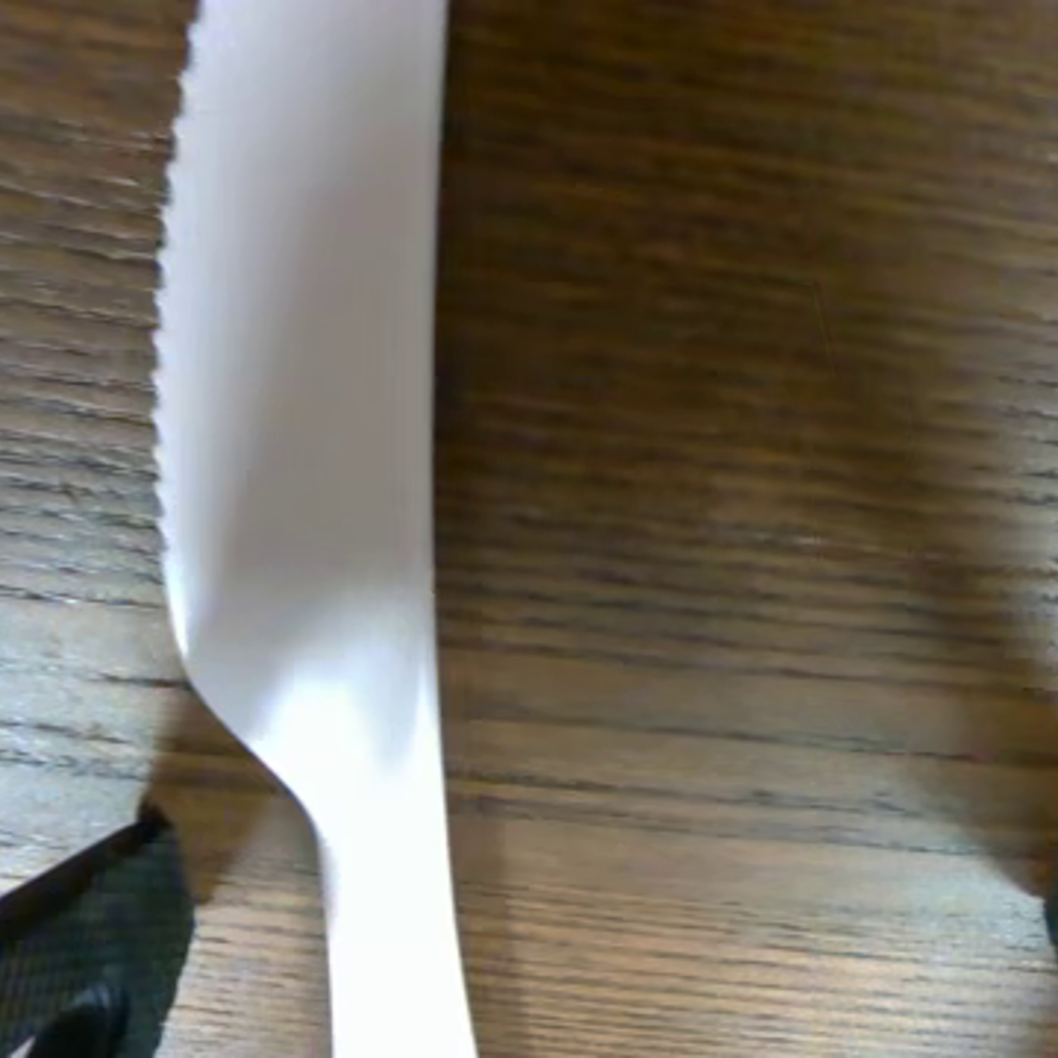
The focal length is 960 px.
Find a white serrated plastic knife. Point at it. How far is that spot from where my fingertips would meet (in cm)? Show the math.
Where the fingertips would meet: at (617, 868), depth ≈ 9.5 cm
White serrated plastic knife: at (292, 415), depth ≈ 7.5 cm
Forward = object depth - fingertip depth = 7.5 - 9.5 = -2.0 cm
Right of the fingertips ≈ -2.5 cm
Down from the fingertips ≈ -4.3 cm
Distance = sqrt(forward^2 + right^2 + down^2) = sqrt((-2.0)^2 + (-2.5)^2 + (-4.3)^2) = 5.4 cm
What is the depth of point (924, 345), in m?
0.07
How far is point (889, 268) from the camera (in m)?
0.07
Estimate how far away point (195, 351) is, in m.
0.07
